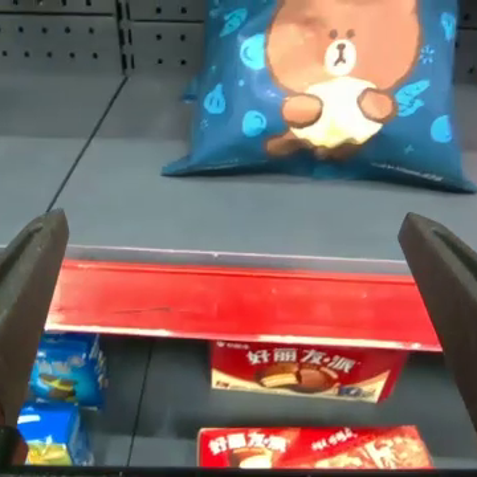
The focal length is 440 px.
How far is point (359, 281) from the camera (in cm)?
23.6
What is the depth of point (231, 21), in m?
0.280
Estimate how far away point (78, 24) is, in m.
0.452
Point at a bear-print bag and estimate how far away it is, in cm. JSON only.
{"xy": [321, 88], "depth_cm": 27.6}
